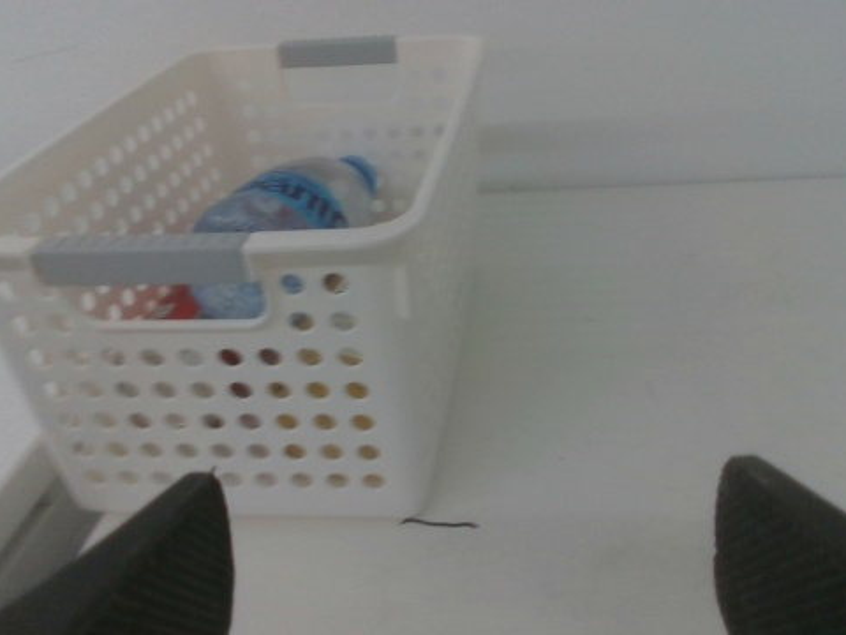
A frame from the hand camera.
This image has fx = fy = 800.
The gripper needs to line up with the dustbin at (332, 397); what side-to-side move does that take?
Left by 4.6 centimetres
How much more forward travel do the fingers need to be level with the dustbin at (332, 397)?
16.3 centimetres
